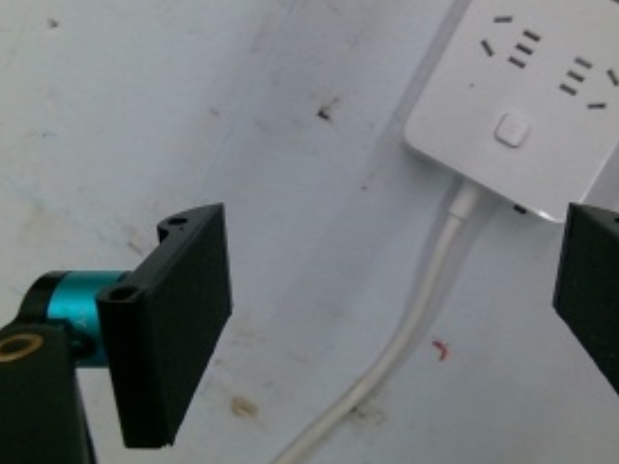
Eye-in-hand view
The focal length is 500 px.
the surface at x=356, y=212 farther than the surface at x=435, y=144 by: 1.5 inches
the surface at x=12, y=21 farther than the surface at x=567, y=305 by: 6.2 inches
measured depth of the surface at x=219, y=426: 10.8 inches
